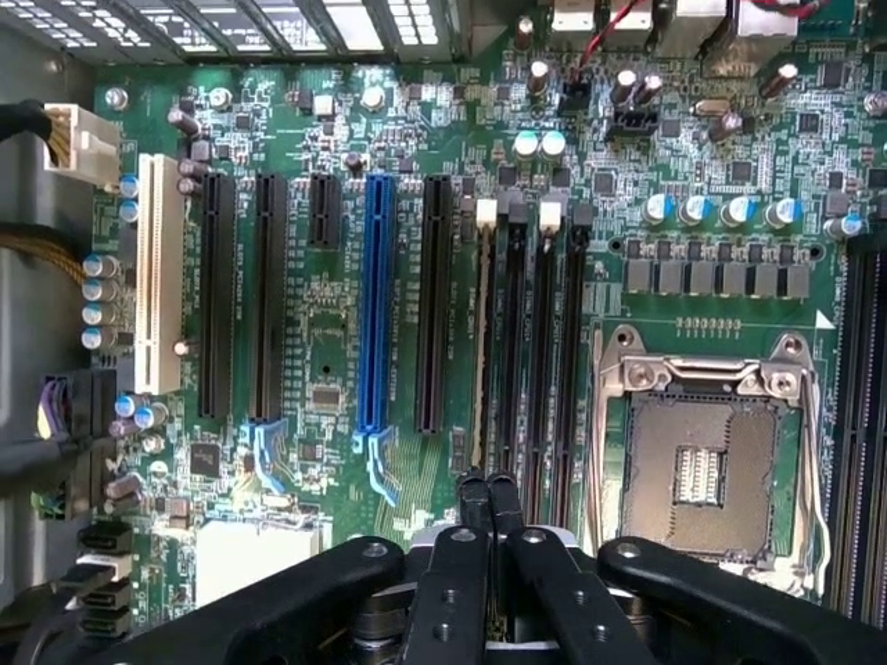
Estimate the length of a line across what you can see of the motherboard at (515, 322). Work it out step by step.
Real size ~ 27.0 cm
Opposite edges: (85, 340), (841, 309)
Apparent size = sqrt((841 - 85)**2 + (340 - 309)**2) = 757 px
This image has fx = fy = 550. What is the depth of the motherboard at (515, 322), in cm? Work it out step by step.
Depth = focal length * real size / apparent size = 550 * 27.0 / 757 = 19.6 cm
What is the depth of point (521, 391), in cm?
19.3
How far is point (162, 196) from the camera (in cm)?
19.1
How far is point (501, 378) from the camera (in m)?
0.19
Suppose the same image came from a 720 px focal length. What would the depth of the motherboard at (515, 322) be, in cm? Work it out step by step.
Depth = focal length * real size / apparent size = 720 * 27.0 / 757 = 25.7 cm
